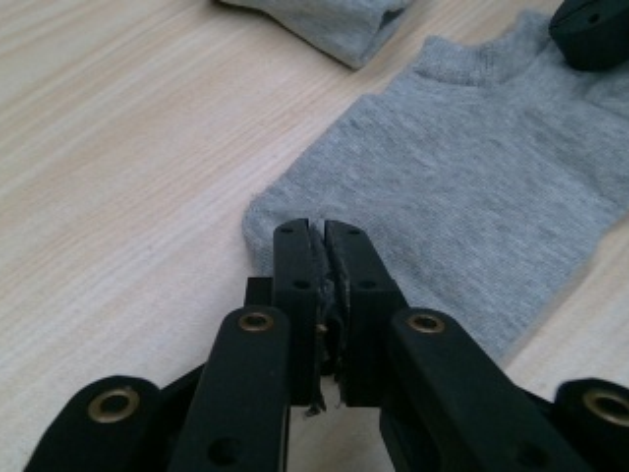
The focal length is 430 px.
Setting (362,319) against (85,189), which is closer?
(362,319)

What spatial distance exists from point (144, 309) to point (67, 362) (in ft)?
0.076

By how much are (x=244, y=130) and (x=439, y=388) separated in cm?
11.1

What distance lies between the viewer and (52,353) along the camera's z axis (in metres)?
0.107

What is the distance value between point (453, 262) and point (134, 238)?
0.089m

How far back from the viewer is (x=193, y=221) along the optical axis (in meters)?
0.127

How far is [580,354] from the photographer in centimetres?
11.3

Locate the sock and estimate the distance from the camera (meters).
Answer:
(472, 185), 0.133 meters

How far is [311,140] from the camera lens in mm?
142

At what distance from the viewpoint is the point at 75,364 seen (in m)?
0.106

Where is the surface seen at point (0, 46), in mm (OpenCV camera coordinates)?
(-126, -76, 161)

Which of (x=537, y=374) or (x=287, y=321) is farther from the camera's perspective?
(x=537, y=374)

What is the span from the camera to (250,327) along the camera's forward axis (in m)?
0.069

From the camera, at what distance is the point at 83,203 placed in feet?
0.422

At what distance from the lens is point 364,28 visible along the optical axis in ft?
0.470

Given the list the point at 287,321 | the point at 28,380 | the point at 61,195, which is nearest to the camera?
the point at 287,321

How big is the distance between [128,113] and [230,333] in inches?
4.40

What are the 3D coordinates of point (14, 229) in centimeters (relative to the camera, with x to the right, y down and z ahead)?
(-9.2, -0.2, 12.3)
